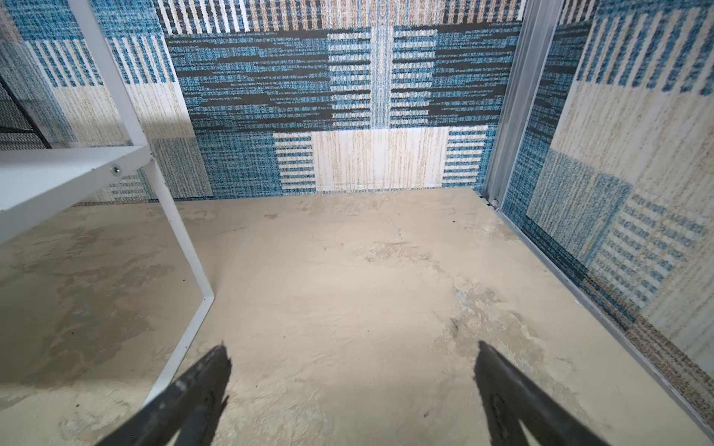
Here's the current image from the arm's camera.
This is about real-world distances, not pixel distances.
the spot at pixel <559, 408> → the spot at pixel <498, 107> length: 489 mm.
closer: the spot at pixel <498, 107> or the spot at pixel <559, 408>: The spot at pixel <559, 408>.
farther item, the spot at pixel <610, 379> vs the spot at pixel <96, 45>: The spot at pixel <610, 379>.
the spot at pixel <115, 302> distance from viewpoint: 281 mm.
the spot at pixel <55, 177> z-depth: 143 mm.
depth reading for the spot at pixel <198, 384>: 77 mm.
